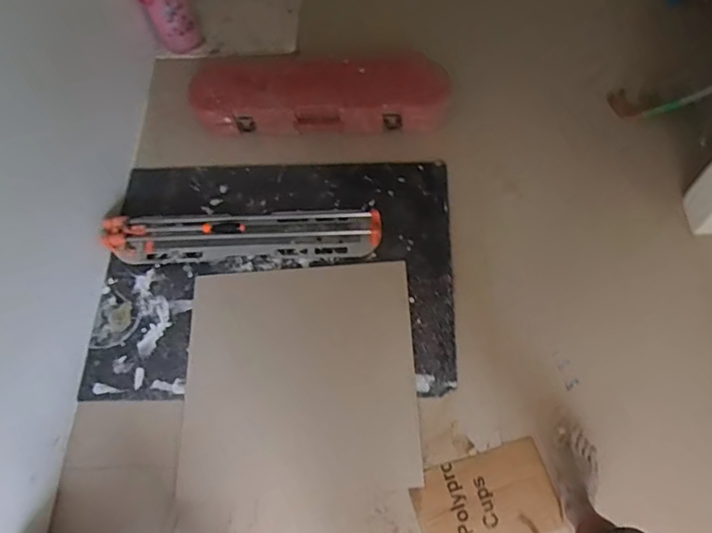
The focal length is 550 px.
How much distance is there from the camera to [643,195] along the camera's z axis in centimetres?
153.9

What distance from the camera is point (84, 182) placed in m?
1.584

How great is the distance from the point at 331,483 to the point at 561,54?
146.9 centimetres

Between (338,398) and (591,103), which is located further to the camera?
(591,103)

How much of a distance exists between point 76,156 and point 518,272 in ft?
4.358

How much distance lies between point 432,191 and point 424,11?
0.696 meters

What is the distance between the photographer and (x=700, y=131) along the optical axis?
1523 millimetres

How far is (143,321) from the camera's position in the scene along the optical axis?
1528mm

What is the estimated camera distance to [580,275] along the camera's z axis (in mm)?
1631

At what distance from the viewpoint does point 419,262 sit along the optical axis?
1.517m

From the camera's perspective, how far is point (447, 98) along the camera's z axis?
1695 millimetres

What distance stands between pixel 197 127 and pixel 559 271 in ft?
3.980

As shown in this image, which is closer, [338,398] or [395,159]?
[338,398]

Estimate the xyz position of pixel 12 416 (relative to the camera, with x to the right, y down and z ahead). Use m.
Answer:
(-0.740, 0.325, 1.235)

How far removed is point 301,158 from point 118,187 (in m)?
0.550

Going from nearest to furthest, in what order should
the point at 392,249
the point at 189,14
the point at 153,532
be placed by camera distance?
the point at 153,532 → the point at 392,249 → the point at 189,14

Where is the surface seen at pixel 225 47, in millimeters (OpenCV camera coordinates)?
(-434, -732, 1863)

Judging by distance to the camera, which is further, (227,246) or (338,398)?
(227,246)

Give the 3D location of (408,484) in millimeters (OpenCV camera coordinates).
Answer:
(126, 517, 1293)

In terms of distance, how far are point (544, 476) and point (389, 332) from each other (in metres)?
0.508

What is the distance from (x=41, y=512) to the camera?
4.158ft

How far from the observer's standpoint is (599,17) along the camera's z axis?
70.35 inches

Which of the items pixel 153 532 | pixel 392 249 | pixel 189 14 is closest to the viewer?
pixel 153 532
